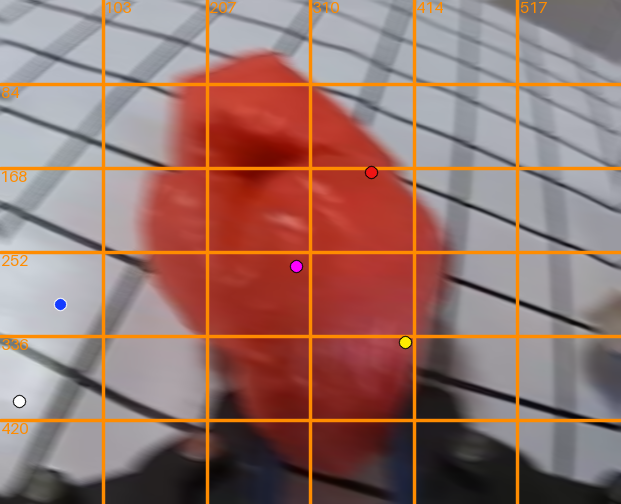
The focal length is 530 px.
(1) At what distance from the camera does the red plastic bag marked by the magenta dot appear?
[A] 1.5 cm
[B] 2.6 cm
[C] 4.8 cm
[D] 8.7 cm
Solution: [D] 8.7 cm
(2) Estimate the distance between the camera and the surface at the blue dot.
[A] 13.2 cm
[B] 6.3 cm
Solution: [A] 13.2 cm
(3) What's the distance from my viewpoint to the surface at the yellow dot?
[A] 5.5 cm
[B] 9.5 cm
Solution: [B] 9.5 cm
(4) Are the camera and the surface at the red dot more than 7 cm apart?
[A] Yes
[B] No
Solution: [A] Yes
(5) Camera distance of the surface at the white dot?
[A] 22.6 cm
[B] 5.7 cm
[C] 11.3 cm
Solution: [C] 11.3 cm
